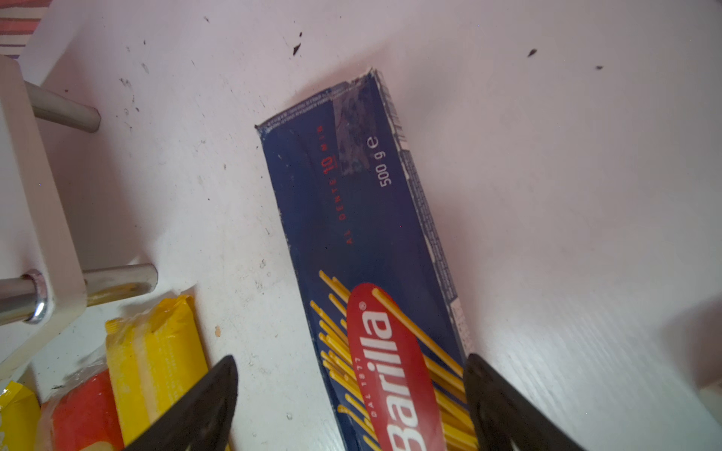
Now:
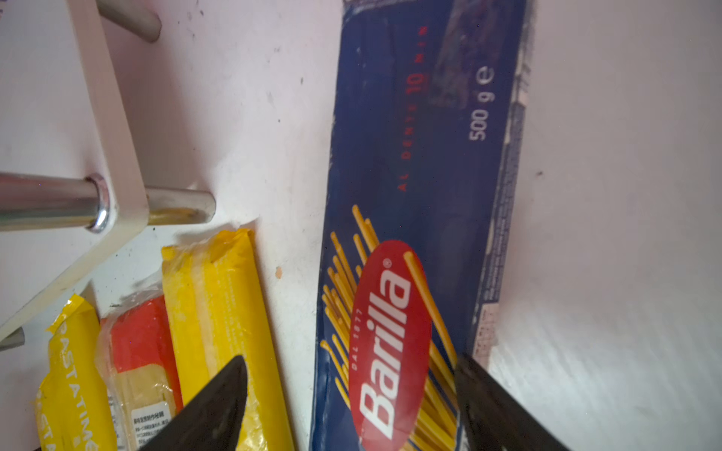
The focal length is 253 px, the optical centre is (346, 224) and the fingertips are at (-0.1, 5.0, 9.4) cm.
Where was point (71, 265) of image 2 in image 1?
[7, 358]
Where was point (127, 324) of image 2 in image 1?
[71, 404]
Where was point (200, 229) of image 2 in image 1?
[144, 299]
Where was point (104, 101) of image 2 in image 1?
[42, 204]
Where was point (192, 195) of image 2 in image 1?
[133, 270]
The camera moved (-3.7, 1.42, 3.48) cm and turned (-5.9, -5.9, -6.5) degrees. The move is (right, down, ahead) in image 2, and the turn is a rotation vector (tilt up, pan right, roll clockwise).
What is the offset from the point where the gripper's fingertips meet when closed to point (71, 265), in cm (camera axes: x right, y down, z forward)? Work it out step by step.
Same point in image 1: (7, 358)
Lens distortion: small, but non-square pixels can throw off triangulation
Estimated depth ≈ 15.8 cm
Right of the camera ≈ -17.2 cm
Down from the camera ≈ 2.4 cm
From the fingertips = (right, down, depth) - fingertips = (-17.2, 2.4, 15.8) - (-0.1, 5.0, 9.4) = (-17.1, -2.6, 6.4) cm
Between the fingers? no
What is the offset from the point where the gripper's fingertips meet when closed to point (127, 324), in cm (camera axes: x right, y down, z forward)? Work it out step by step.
Same point in image 1: (71, 404)
Lens distortion: small
With the camera's turn undone = (71, 404) rotated by (5.9, 5.9, 6.5) degrees = (121, 327)
Parallax in x = 121 - 127 = -6 px, too small to triangulate
Estimated depth ≈ 20.5 cm
Right of the camera ≈ -17.7 cm
Down from the camera ≈ 7.6 cm
From the fingertips = (right, down, depth) - fingertips = (-17.7, 7.6, 20.5) - (-0.1, 5.0, 9.4) = (-17.6, 2.6, 11.1) cm
Between the fingers? no
